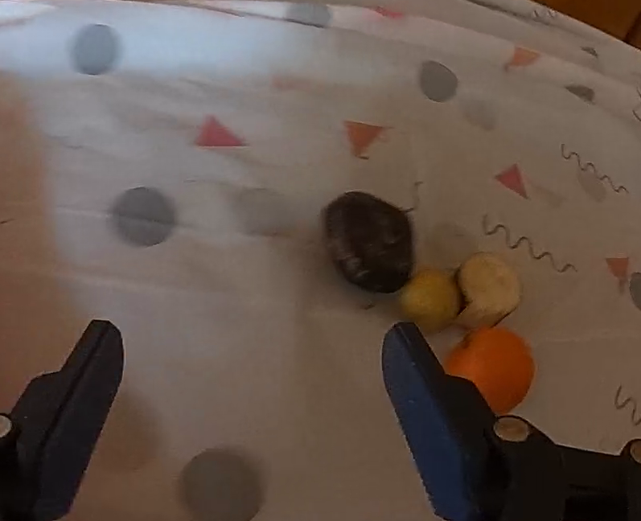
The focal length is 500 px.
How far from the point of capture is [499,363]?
18.7 centimetres

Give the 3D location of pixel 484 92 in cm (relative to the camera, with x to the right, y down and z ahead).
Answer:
(12.1, -11.6, 32.6)

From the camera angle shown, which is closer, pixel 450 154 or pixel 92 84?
pixel 92 84

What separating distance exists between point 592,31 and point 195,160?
0.436 meters

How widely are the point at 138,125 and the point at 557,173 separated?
27.5 centimetres

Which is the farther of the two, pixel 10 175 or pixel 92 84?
pixel 92 84

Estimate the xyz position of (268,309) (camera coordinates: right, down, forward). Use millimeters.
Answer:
(-22, 21, 207)

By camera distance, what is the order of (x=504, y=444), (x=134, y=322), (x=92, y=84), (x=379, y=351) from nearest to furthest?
(x=504, y=444), (x=134, y=322), (x=379, y=351), (x=92, y=84)

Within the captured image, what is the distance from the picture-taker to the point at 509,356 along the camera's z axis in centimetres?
19.0

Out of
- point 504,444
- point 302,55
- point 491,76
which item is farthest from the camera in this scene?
point 491,76

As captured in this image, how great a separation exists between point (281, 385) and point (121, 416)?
0.063 m

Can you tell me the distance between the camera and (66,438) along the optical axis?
0.075 metres

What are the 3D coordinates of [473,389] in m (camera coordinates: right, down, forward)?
(0.031, 0.026, 0.093)

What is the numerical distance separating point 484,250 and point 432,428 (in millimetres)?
190

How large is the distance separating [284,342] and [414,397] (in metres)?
0.108

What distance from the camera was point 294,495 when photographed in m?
0.171

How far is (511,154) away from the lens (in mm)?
311

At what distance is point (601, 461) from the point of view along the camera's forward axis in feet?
0.256

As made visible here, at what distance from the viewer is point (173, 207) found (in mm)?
219

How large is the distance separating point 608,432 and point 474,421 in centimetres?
19.8

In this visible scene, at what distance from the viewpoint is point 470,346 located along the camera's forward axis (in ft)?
0.632

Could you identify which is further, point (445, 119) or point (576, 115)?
point (576, 115)

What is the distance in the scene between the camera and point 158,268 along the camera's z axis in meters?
0.201
